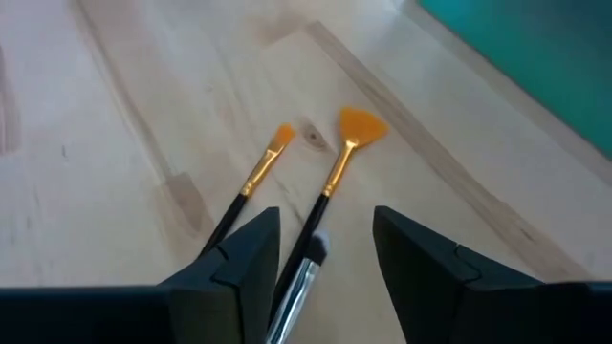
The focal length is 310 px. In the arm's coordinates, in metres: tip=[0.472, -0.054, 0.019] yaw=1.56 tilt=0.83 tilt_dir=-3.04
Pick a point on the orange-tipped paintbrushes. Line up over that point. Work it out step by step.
Orange-tipped paintbrushes: at (320, 204)
Going straight down, the gripper lands at: (336, 240)
Offset right in the picture ≈ -0.006 m
Offset up in the picture ≈ 0.015 m
Picture right, in the arm's axes = (cos(yaw), sin(yaw)) = (cos(1.56), sin(1.56)) = (0.011, 1.000)
Picture up, in the arm's axes = (-sin(yaw), cos(yaw)) = (-1.000, 0.011)
Move = offset right × picture right + offset up × picture up = -0.006 × (0.011, 1.000) + 0.015 × (-1.000, 0.011) = (-0.015, -0.006) m
Goal = tip + move = (0.472, -0.054) + (-0.015, -0.006) = (0.457, -0.060) m
Distance to move = √((-0.015)² + (-0.006)²) = 0.016 m
Lined up before moving (within 0.02 m)? 0.016 < 0.02, so yes
